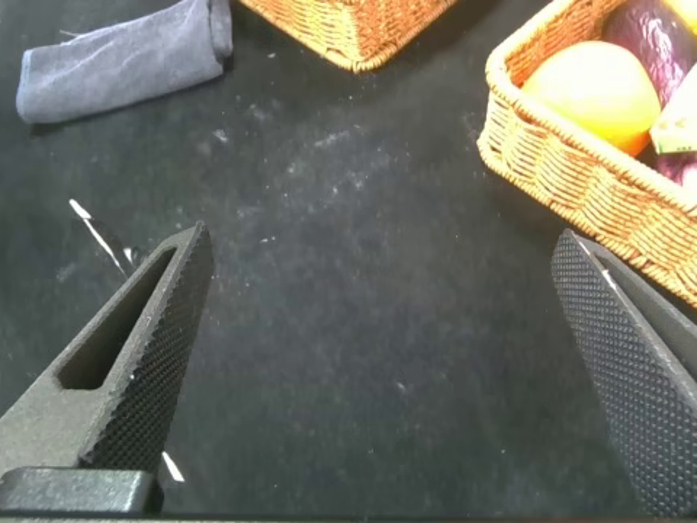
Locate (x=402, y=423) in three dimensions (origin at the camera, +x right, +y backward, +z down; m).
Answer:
(0.029, -0.252, 0.087)

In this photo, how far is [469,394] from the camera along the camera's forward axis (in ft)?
0.83

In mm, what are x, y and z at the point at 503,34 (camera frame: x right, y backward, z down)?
(120, -365, -176)

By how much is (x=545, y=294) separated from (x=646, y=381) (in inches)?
7.67

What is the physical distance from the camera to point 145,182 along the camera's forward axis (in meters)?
0.36

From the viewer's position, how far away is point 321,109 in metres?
0.36

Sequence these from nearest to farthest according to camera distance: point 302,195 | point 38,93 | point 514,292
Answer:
point 514,292 < point 302,195 < point 38,93

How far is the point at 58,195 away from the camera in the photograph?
1.215ft

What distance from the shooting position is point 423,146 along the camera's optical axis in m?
0.33

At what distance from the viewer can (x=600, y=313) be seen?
10.1 centimetres

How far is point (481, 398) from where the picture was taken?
0.25 meters

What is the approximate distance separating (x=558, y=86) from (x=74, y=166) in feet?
1.18

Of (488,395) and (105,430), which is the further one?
(488,395)

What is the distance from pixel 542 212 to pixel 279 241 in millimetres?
169

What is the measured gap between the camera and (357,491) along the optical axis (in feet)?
0.79

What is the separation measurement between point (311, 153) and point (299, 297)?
4.43 inches

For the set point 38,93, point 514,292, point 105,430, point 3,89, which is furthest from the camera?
point 3,89

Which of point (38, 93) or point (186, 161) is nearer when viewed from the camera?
point (186, 161)

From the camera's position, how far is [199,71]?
1.273 ft

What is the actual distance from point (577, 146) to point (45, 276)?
1.163ft

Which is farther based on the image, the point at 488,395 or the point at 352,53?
the point at 352,53

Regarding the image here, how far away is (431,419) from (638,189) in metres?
0.15

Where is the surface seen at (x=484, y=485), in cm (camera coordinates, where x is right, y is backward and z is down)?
(6.8, -23.2, 11.2)
